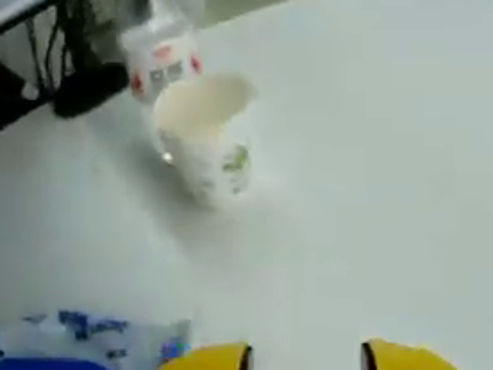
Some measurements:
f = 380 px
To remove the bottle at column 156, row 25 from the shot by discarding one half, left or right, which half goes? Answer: left
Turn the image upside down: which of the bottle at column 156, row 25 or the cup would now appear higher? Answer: the cup
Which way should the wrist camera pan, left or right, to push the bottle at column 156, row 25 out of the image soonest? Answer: right
